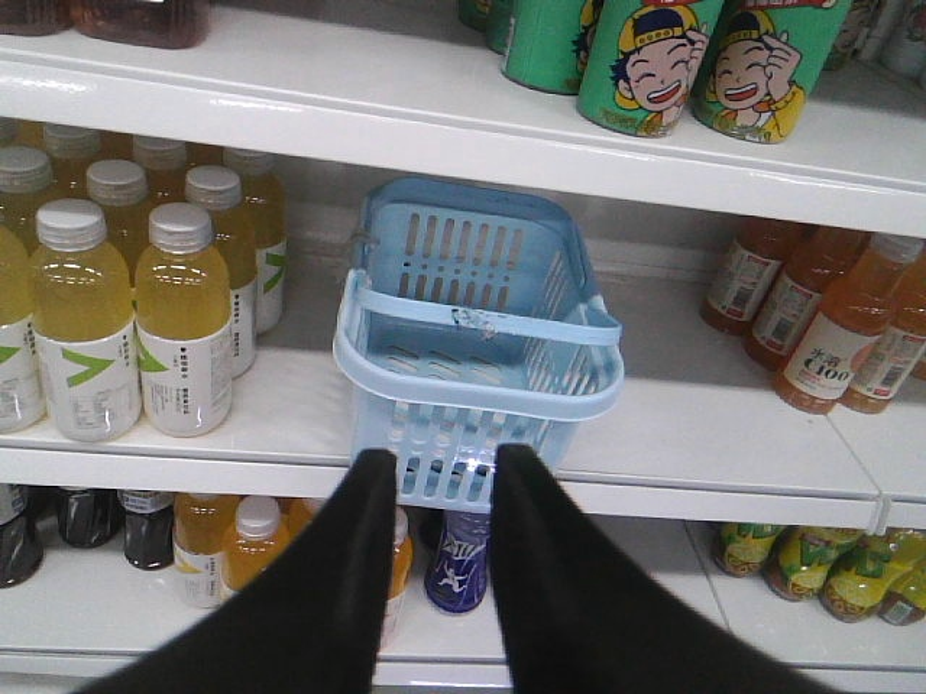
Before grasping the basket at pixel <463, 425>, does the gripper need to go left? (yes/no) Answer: no
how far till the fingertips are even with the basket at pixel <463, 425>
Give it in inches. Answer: approximately 13 inches
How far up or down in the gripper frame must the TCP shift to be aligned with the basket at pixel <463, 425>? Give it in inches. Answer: down: 7 inches
